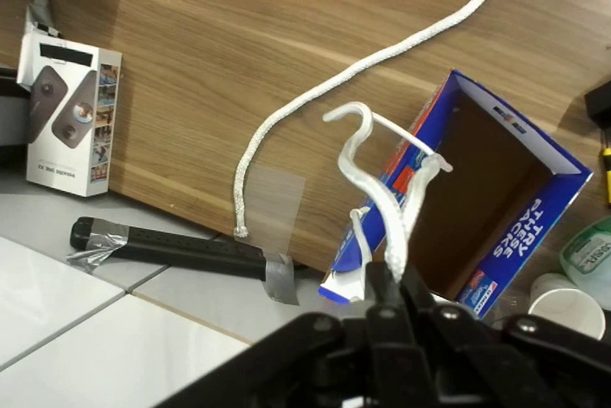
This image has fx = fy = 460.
[request] How far off is the box at <68, 73> from whoever took this picture?
[reply] 27.5 inches.
[request] Please, the length of the box at <68, 73>?
[reply] 9.0 inches.
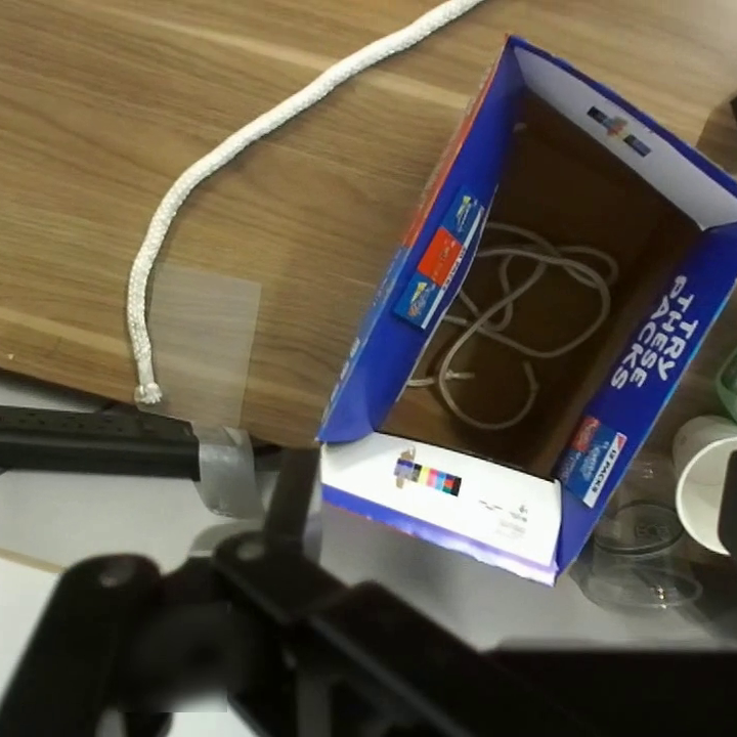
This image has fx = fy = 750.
[request] How far off is the box at <564, 165> from whoever took this picture?
[reply] 23.6 inches.
